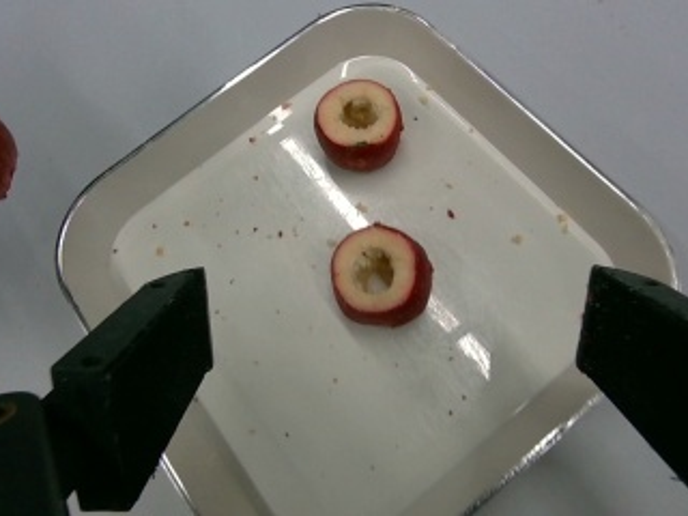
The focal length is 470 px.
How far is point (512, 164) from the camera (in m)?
0.16
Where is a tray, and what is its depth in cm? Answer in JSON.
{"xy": [353, 420], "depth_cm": 14.1}
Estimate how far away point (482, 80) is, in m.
0.15
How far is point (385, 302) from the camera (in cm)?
13.0
